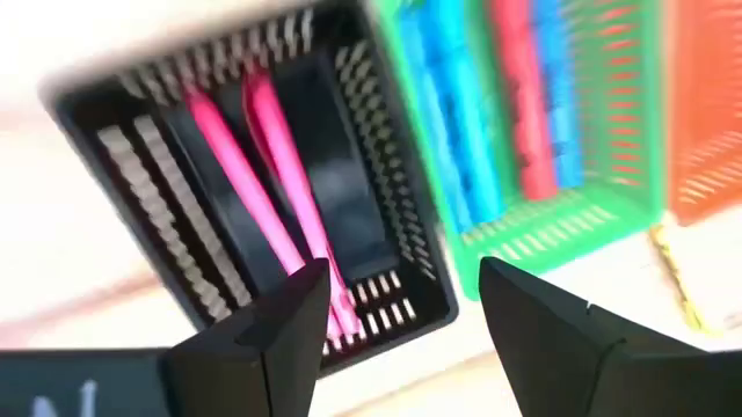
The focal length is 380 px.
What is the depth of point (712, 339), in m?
0.33
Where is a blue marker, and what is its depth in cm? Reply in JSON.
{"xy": [550, 23], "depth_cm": 18.6}
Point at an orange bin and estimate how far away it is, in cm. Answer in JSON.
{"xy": [707, 19], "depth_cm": 21.9}
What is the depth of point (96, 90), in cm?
12.9
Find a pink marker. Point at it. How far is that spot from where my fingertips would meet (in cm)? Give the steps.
Where the fingertips would meet: at (408, 277), depth ≈ 11.0 cm
Pink marker: at (263, 111), depth ≈ 17.2 cm
Forward = object depth - fingertip depth = 17.2 - 11.0 = 6.2 cm
Right of the fingertips ≈ -6.1 cm
Down from the fingertips ≈ -6.5 cm
Total distance = sqrt(forward^2 + right^2 + down^2) = sqrt(6.2^2 + (-6.1)^2 + (-6.5)^2) = 10.9 cm
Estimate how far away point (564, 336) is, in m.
0.07
